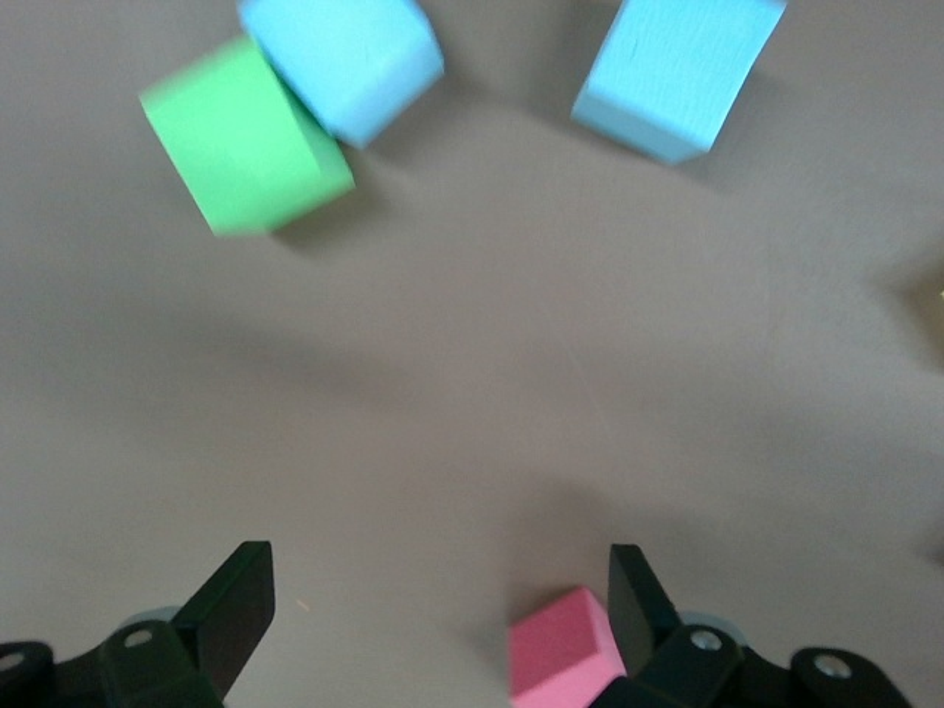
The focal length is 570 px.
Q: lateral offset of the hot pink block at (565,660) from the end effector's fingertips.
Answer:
2.3 inches right.
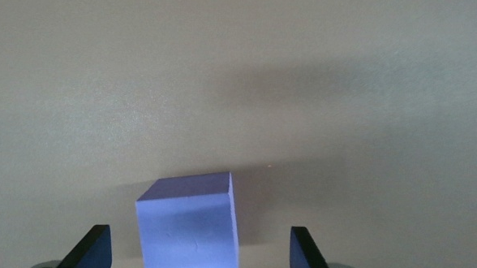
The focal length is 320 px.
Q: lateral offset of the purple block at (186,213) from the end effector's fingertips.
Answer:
0.4 inches left.
